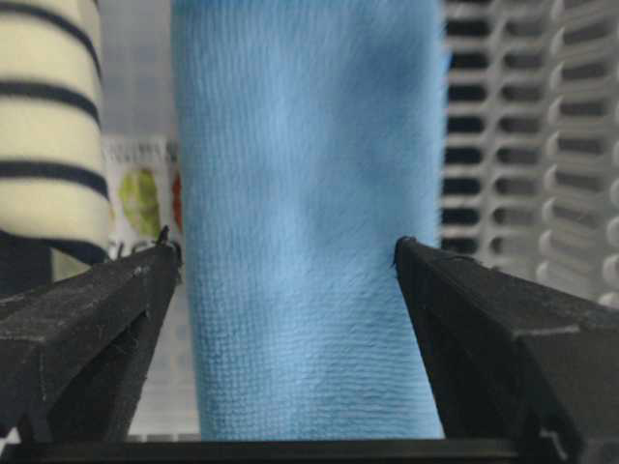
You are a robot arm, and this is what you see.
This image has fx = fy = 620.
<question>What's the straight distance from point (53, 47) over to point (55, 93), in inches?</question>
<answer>0.4 inches</answer>
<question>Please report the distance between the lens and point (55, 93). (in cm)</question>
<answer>14.2 centimeters</answer>
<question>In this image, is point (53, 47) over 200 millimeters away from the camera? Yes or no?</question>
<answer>No</answer>
